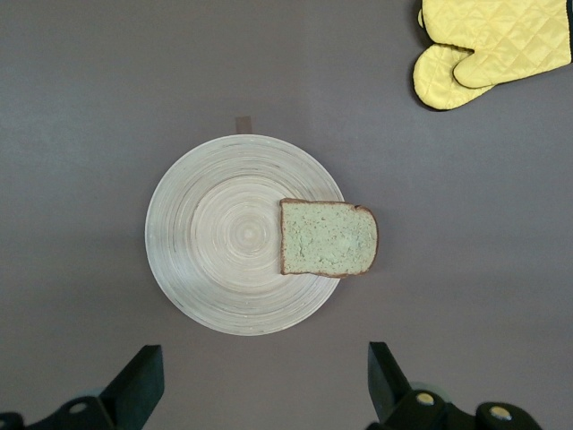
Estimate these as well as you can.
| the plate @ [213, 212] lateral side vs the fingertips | left |
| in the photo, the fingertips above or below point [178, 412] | above |
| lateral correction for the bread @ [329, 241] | right |
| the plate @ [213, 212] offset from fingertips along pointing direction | 37.6 cm |
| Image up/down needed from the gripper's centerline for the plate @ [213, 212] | up |
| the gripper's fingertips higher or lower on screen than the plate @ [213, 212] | lower |
